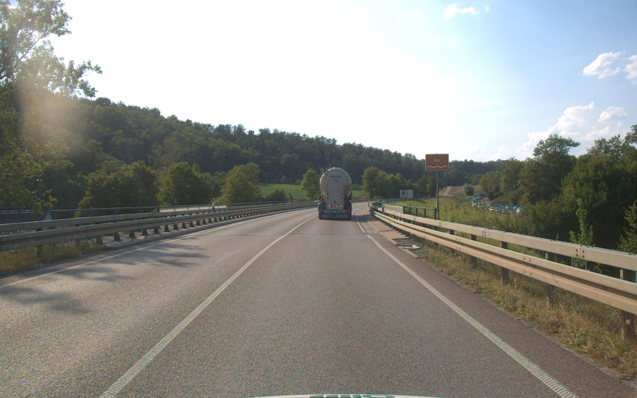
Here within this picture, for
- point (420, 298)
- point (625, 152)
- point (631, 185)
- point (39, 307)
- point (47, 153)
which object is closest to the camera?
point (39, 307)

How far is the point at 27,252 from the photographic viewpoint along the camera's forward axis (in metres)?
12.5

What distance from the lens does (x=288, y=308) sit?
735cm

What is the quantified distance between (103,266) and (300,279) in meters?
4.55

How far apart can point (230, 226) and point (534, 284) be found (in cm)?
1989

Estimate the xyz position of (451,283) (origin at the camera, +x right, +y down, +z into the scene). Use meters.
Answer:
(2.33, 1.53, 9.75)

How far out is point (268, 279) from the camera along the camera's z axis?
32.6 ft

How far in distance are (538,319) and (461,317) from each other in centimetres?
96

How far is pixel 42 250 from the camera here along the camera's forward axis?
12765 millimetres

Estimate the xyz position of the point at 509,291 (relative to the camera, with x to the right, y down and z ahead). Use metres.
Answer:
(3.05, 1.51, 8.82)

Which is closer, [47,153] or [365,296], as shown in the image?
[365,296]

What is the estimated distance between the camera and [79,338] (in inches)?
222

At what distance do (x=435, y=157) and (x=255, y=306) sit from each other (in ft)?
48.2

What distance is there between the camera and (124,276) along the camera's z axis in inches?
398

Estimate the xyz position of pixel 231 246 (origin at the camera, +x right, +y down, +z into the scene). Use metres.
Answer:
(-2.89, 1.49, 16.66)

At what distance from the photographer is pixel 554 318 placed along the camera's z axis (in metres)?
6.62

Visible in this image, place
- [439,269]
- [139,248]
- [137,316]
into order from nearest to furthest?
[137,316], [439,269], [139,248]

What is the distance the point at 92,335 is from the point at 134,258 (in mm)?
7404

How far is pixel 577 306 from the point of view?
7197 millimetres

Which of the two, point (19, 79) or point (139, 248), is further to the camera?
point (19, 79)

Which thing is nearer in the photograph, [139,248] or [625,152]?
[139,248]

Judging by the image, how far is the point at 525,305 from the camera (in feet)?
24.8

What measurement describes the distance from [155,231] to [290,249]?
8395 mm
